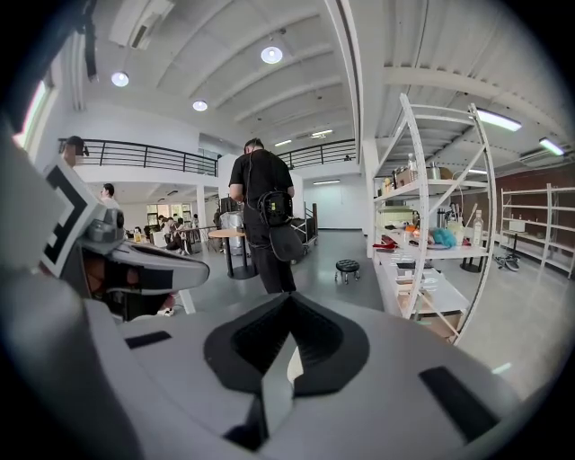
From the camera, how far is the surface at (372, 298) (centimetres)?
~125.6 cm

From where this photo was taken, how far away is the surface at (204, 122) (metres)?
~4.371 m

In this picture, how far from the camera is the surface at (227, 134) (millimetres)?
~5489 mm

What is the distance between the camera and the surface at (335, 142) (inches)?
~173.9 in

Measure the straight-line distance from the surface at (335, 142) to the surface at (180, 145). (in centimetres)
~599.5 cm

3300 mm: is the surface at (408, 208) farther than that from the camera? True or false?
false

